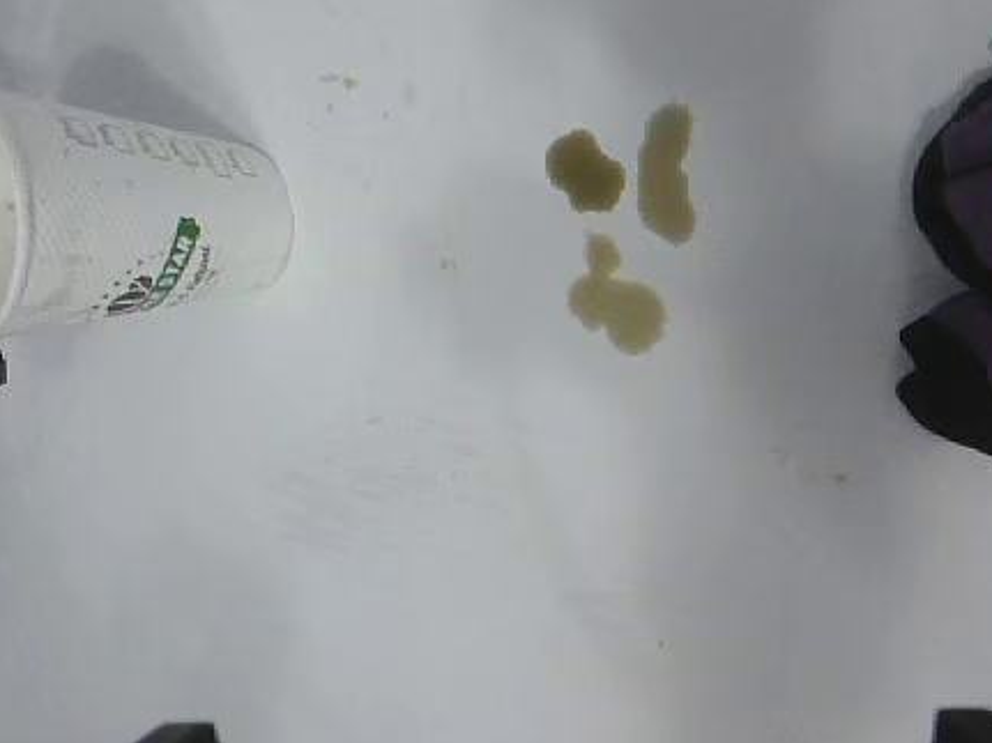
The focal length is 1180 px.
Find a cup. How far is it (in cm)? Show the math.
Position in the image: (31, 215)
Endpoints: (56, 323), (106, 115)
Span in pixels = √((106 − 56)² + (323 − 115)²) = 214 px
Physical span ≈ 6.9 cm
Depth = focal length × physical span / span in pixels = 1180 × 6.9 / 214 = 38.0 cm
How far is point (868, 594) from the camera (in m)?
0.329
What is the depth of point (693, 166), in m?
0.341
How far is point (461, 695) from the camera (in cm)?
42.7
